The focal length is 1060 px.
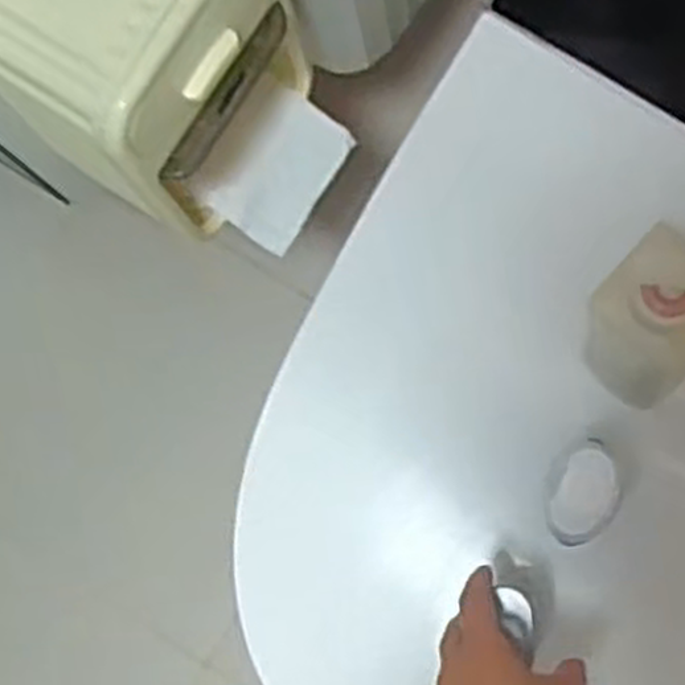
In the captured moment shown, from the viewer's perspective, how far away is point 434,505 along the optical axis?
0.74 metres

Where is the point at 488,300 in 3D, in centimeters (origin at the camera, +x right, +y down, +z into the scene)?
(10.2, -2.8, 74.4)

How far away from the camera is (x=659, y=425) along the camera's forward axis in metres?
0.69

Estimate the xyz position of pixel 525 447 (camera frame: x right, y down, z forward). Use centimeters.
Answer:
(12.9, 7.4, 74.3)

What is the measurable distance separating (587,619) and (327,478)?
20.5 cm

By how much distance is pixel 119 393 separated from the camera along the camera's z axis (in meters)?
1.49

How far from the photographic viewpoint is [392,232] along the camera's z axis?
0.74 m

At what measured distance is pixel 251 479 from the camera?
736 millimetres

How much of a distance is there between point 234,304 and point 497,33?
2.649ft

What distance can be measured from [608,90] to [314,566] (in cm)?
37.5

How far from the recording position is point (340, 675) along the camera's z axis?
724 mm

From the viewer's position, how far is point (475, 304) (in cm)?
74.5

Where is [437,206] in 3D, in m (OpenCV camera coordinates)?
(0.066, -0.090, 0.740)

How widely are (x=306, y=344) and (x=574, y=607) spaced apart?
0.26 metres

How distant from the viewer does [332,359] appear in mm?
746

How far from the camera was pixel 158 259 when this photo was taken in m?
1.47

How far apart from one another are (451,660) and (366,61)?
527 mm
